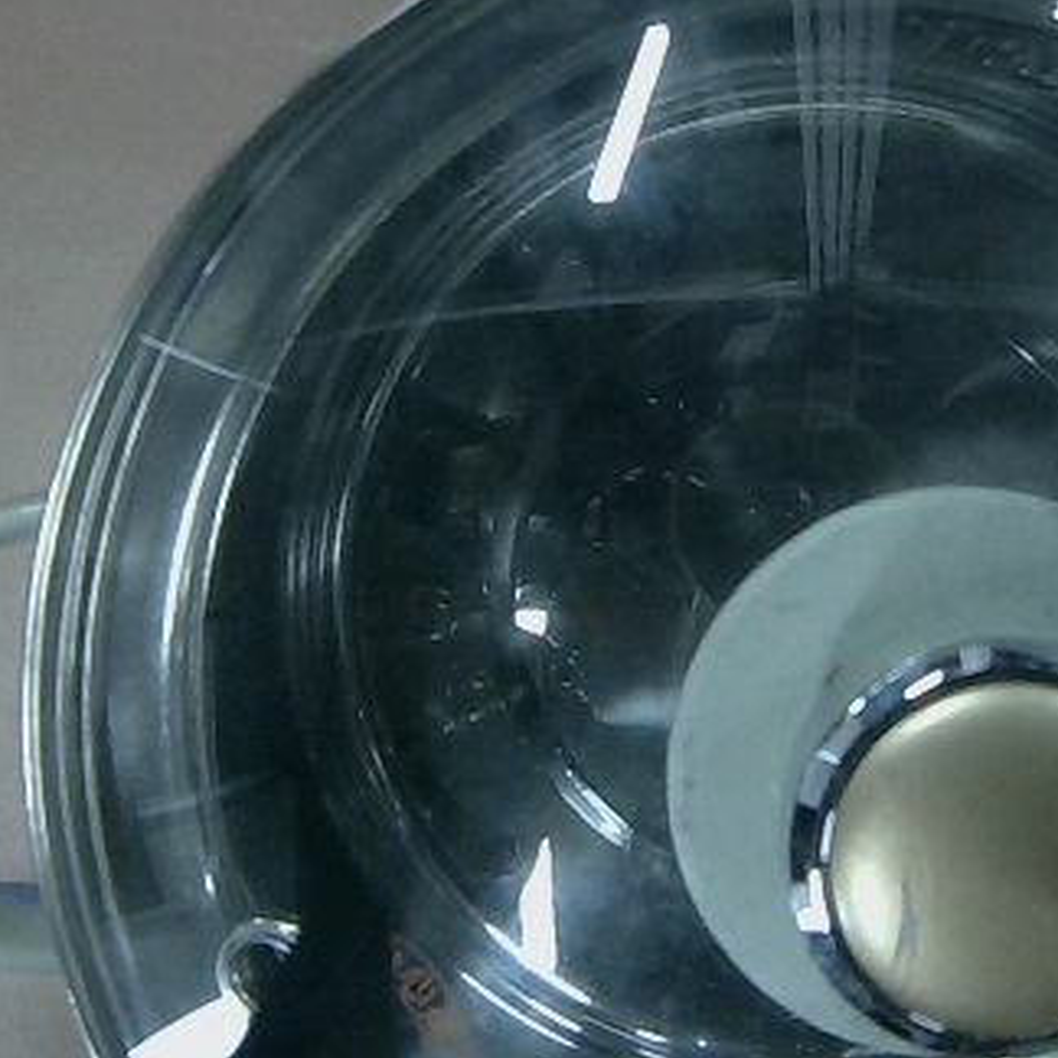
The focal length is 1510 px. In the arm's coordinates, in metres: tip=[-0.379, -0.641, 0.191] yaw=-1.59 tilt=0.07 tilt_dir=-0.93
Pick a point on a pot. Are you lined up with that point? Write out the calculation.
Pot: pixel (991, 612)
Going straight down, the gripper lands at: (844, 929)
Offset right in the image ≈ 0.018 m
Offset up in the image ≈ 0.031 m
Image right, in the arm's axes = (cos(yaw), sin(yaw)) = (cos(-1.59), sin(-1.59)) = (-0.019, -1.000)
Image up, in the arm's axes = (-sin(yaw), cos(yaw)) = (1.000, -0.019)
Move = offset right × image right + offset up × image up = 0.018 × (-0.019, -1.000) + 0.031 × (1.000, -0.019) = (0.031, -0.019) m
Target = tip + move = (-0.379, -0.641) + (0.031, -0.019) = (-0.348, -0.660) m
Length of the move = √(0.031² + (-0.019)²) = 0.036 m
Lined up (within 0.02 m)? 0.036 ≥ 0.02, so no
